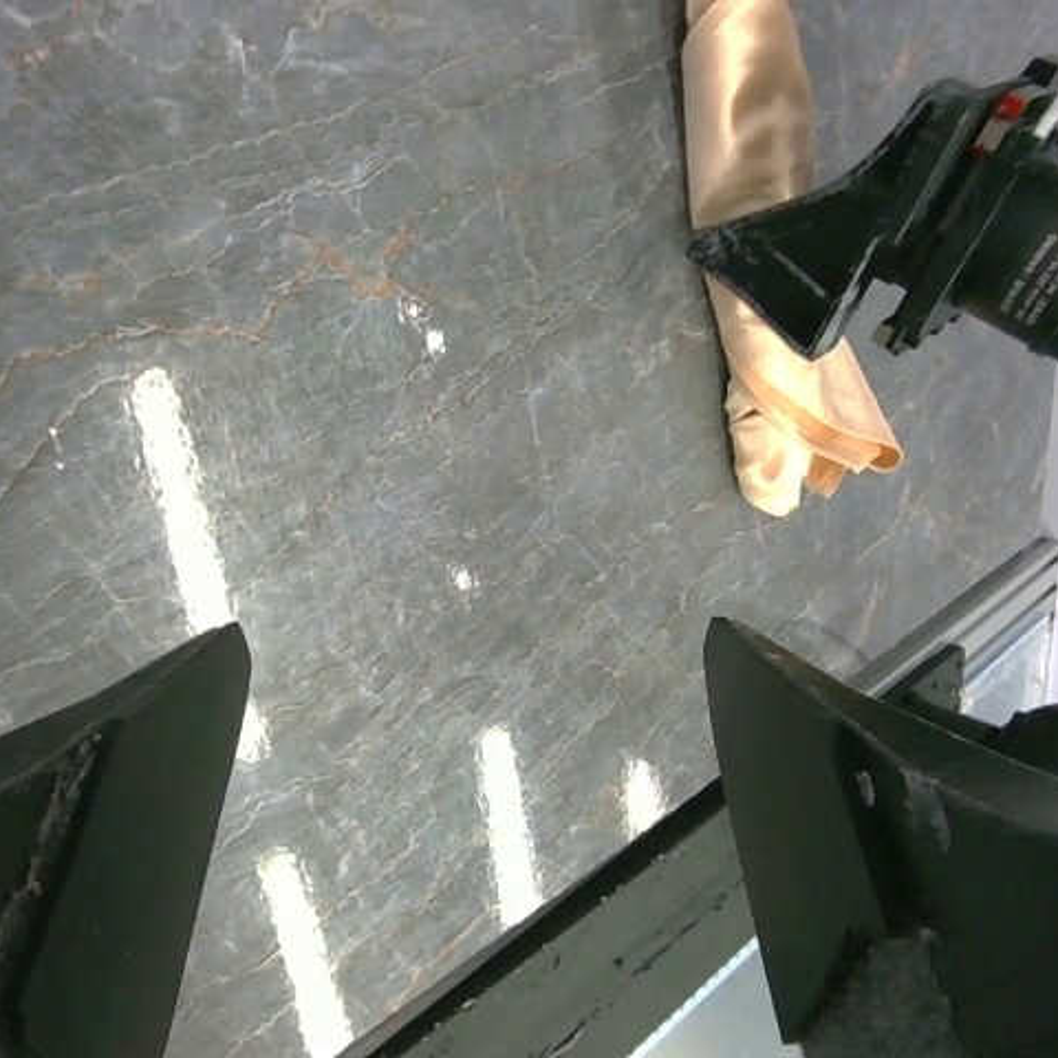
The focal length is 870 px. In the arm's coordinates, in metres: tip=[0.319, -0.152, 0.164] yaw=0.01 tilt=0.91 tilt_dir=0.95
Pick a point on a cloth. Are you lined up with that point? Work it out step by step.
Cloth: at (807, 419)
Spot straight below the gripper: (183, 520)
Error right in the picture ≈ 0.288 m
Error up in the picture ≈ 0.021 m
Picture right, in the arm's axes = (cos(yaw), sin(yaw)) = (cos(0.01), sin(0.01)) = (1.000, 0.010)
Picture up, in the arm's axes = (-sin(yaw), cos(yaw)) = (-0.010, 1.000)
Move = error right × picture right + error up × picture up = 0.288 × (1.000, 0.010) + 0.021 × (-0.010, 1.000) = (0.288, 0.024) m
Goal = tip + move = (0.319, -0.152) + (0.288, 0.024) = (0.607, -0.128) m
Length of the move = √(0.288² + 0.024²) = 0.289 m
Lined up (within 0.02 m)? 0.289 ≥ 0.02, so no
